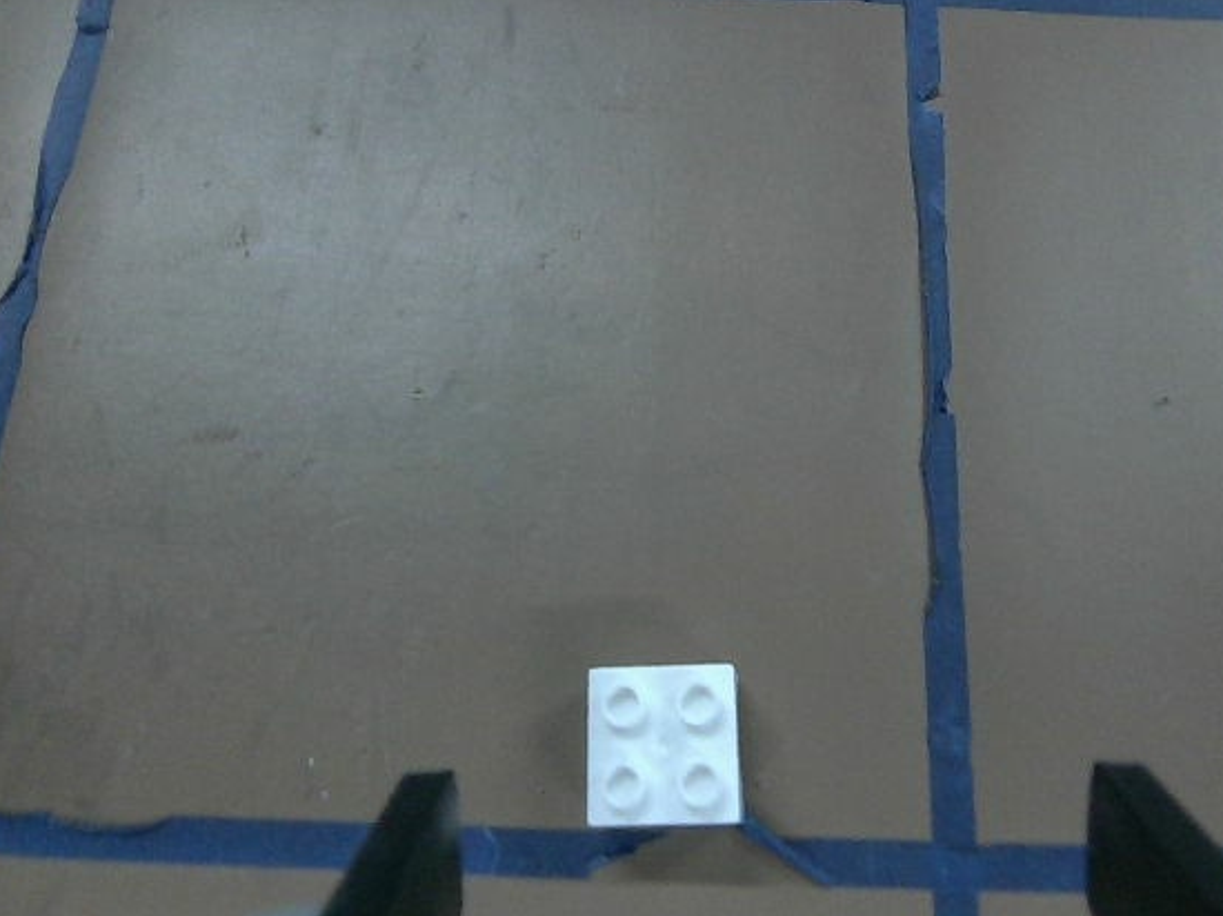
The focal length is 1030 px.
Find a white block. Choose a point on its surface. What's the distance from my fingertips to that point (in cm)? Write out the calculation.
Where the fingertips would meet: pixel (770, 799), depth ~ 16.0 cm
White block: pixel (665, 759), depth ~ 21.5 cm
Forward = object depth - fingertip depth = 21.5 - 16.0 = 5.5 cm
Right of the fingertips ~ -1.8 cm
Down from the fingertips ~ 1.2 cm
Distance = sqrt(forward**2 + right**2 + down**2) = sqrt(5.5**2 + (-1.8)**2 + 1.2**2) = 5.9 cm
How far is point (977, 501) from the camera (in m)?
0.257
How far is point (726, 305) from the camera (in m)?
0.272
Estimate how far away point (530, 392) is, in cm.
26.3
